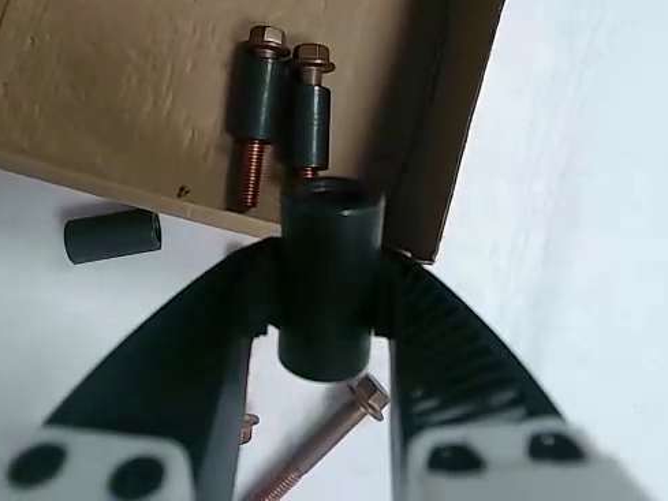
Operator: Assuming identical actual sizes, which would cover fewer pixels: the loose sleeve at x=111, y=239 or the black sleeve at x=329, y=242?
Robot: The loose sleeve.
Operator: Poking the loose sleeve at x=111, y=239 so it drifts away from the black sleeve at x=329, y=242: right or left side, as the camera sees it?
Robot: Right.
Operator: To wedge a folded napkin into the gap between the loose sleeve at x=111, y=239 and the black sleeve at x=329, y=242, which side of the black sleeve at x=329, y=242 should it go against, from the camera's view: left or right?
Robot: Left.
